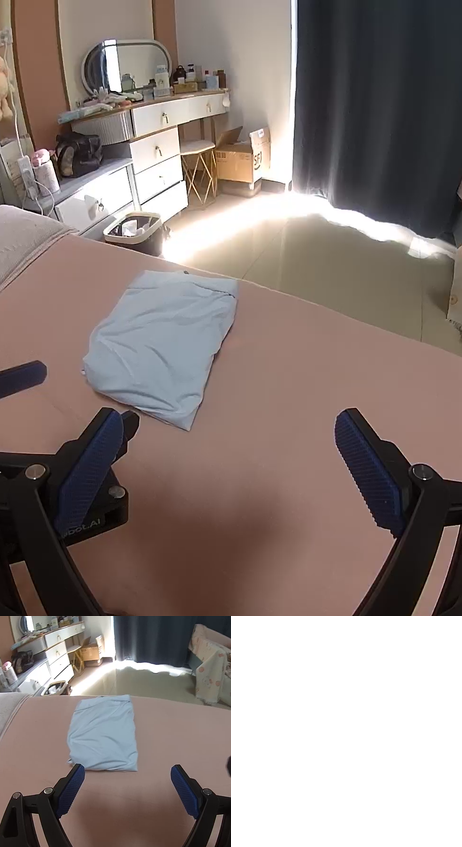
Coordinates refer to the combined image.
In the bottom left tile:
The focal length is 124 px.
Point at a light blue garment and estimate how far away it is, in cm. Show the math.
Pixel: (102, 734)
Opposite edges: (67, 737), (135, 732)
Span in the image = √((135 - 67)² + (737 - 732)²) = 68 px
Actual span ≈ 17.3 cm
Depth = focal length × actual span / span in the image = 124 × 17.3 / 68 = 31.5 cm
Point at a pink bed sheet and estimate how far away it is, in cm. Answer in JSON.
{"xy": [189, 734], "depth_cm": 35.2}
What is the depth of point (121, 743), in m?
0.295
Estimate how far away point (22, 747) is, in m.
0.325
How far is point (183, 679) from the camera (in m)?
1.426
